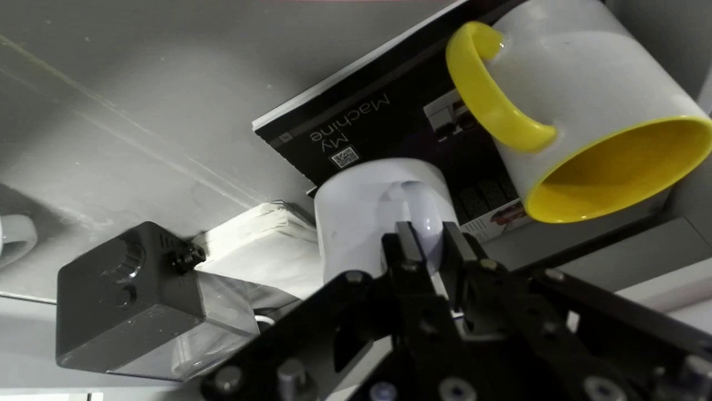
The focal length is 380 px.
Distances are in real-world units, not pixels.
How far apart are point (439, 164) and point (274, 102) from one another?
5.87 inches

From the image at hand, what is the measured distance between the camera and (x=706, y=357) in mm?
85

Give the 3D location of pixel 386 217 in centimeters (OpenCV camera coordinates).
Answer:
(1.7, 0.8, 17.7)

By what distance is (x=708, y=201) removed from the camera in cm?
28.7

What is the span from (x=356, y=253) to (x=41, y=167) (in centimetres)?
19.0

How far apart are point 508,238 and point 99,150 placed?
36.3cm

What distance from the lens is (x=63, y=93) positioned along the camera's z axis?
0.186m

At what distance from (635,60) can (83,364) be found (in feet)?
1.214

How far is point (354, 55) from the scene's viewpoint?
0.685 ft

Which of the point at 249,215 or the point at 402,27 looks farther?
the point at 249,215

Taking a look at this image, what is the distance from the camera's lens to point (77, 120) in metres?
0.200

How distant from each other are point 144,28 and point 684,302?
29.1 cm

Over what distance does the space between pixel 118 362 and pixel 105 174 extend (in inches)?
5.71

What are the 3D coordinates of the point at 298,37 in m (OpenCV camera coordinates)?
(-0.026, -0.082, 0.192)

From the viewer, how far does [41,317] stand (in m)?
0.343

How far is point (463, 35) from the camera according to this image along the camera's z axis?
0.179 meters

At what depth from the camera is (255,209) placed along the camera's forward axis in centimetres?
30.2

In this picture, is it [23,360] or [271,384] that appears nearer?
[271,384]

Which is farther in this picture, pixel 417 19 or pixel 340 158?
pixel 340 158

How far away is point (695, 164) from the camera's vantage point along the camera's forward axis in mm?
181

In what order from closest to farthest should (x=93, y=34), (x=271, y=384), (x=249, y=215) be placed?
(x=271, y=384), (x=93, y=34), (x=249, y=215)

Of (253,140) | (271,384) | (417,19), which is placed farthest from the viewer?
(253,140)

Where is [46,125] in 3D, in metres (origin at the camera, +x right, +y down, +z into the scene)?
(-0.157, -0.039, 0.197)
